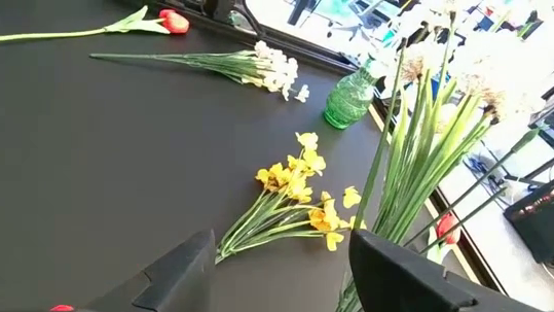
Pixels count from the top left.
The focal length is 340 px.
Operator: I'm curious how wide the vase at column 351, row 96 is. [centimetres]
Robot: 7.0 cm
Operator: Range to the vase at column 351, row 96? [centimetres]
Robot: 58.1 cm
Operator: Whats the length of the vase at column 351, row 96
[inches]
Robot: 4.2 in
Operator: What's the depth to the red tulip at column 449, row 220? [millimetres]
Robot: 525 mm
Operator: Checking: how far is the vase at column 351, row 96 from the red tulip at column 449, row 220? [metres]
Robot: 0.259 m
